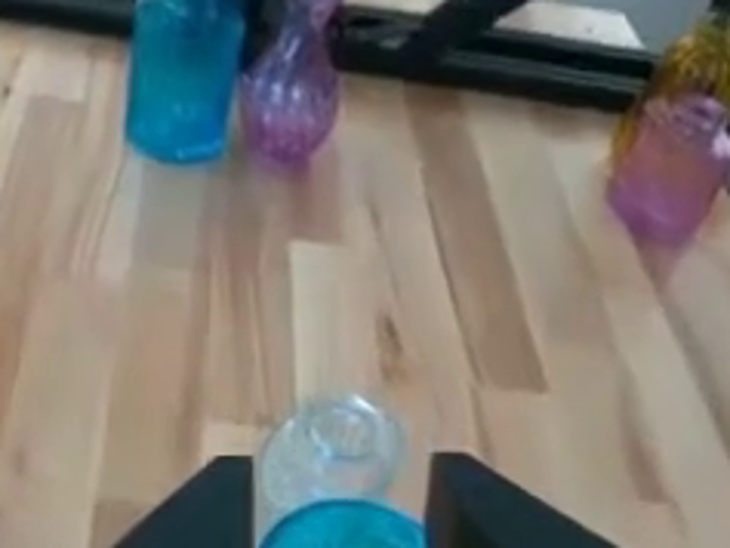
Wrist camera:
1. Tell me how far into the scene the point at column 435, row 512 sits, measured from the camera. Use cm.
10.2
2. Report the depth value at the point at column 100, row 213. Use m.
0.552
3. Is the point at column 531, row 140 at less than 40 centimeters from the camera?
no
